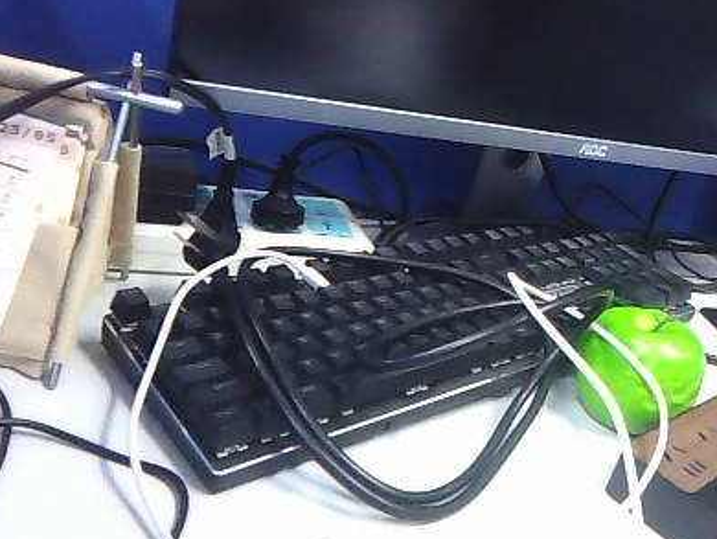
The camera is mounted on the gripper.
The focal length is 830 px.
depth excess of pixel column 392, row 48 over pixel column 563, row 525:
9.9 cm
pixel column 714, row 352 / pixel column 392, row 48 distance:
36.1 cm
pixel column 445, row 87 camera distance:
55.8 cm
